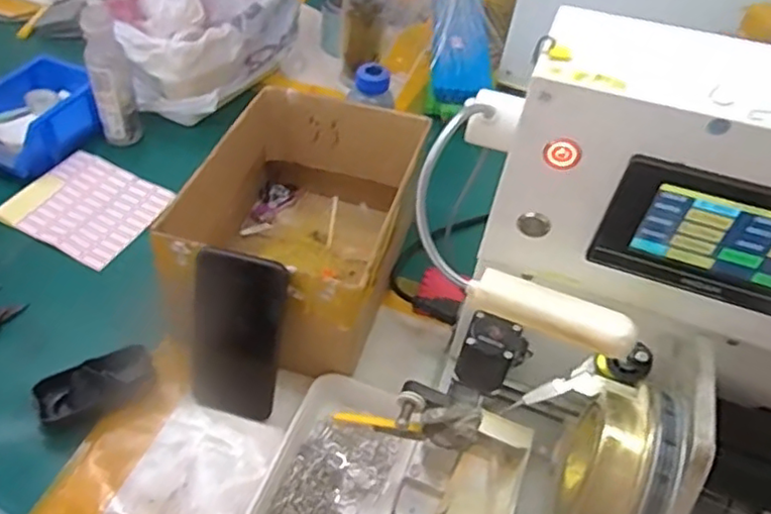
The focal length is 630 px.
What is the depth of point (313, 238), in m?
0.58
